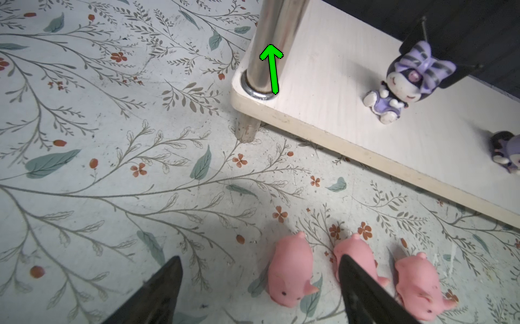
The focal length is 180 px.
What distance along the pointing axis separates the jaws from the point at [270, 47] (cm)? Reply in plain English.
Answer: About 6.3 cm.
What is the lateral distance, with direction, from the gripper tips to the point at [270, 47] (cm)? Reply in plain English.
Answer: Should be 0.8 cm right.
